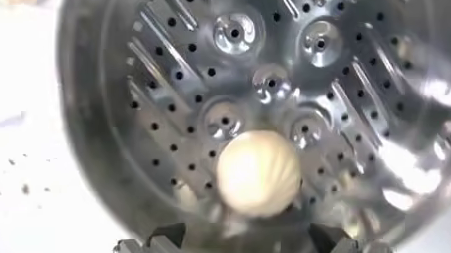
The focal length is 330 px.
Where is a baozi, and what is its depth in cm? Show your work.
Pixel: (259, 173)
Endpoints: (259, 130), (259, 216)
Size in the image = 216 − 130 = 86 px
Physical size ≈ 7.1 cm
Distance = focal length × physical size / size in the image = 330 × 7.1 / 86 = 27.2 cm
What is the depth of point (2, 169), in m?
0.440
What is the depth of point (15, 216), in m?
0.463
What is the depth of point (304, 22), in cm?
26.3
